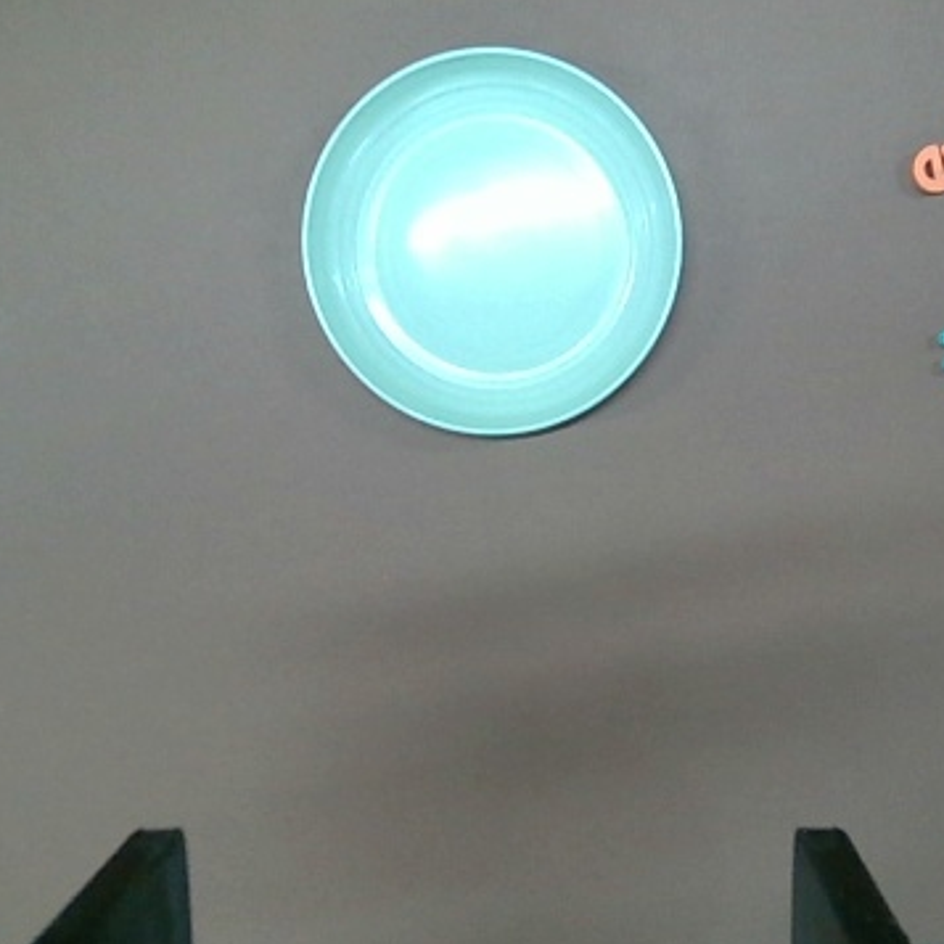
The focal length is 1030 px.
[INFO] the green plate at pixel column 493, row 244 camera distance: 54.7 centimeters.
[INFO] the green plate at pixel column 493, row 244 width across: 19.9 centimeters.
